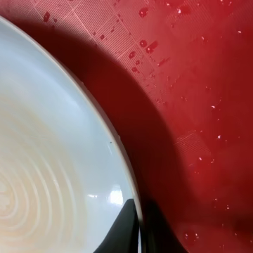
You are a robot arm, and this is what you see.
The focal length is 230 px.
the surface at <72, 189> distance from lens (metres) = 0.104
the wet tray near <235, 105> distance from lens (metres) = 0.075
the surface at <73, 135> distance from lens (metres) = 0.096
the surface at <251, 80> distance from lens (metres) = 0.072
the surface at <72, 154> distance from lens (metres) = 0.099
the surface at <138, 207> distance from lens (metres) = 0.089
